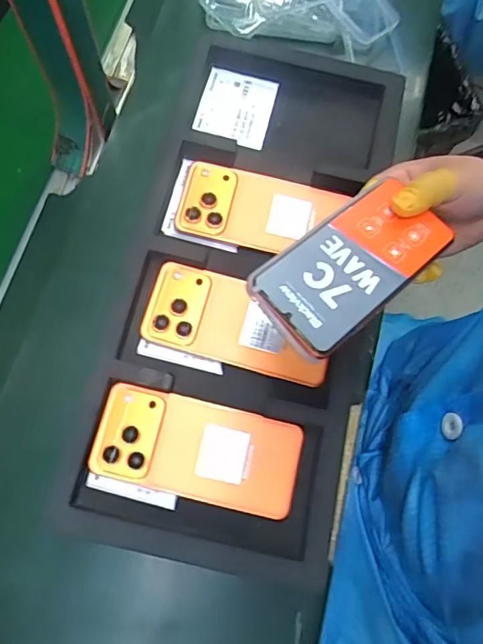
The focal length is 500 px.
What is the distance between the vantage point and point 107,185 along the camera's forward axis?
22.47 inches

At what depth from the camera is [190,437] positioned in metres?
0.410

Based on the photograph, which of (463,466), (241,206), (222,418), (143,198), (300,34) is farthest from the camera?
(300,34)

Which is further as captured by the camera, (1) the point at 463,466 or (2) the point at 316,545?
(2) the point at 316,545

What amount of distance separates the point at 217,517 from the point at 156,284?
0.660ft

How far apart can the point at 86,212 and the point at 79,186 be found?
0.033m

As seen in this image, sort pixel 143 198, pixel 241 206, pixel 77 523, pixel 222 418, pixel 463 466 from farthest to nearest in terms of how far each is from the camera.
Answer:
pixel 143 198, pixel 241 206, pixel 222 418, pixel 77 523, pixel 463 466

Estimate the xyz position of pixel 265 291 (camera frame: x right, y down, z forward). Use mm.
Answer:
(17, -21, 349)

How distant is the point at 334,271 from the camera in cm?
36.6

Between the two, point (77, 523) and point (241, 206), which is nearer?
point (77, 523)

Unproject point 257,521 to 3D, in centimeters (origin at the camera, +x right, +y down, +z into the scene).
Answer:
(1.3, 15.9, 39.8)

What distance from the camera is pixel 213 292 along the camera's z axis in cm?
44.7

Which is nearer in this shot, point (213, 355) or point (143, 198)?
point (213, 355)

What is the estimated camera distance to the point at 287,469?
0.409 m

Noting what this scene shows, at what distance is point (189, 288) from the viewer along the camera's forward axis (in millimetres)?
446

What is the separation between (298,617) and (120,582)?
162 mm

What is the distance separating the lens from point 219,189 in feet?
1.570

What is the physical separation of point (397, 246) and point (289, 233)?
11.6 centimetres

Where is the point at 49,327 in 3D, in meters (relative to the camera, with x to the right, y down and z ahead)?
(-0.198, 0.005, 0.516)

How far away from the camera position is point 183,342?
434mm

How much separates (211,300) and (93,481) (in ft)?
0.588

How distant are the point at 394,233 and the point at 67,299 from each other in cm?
33.3

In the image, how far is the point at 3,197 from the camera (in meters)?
0.639
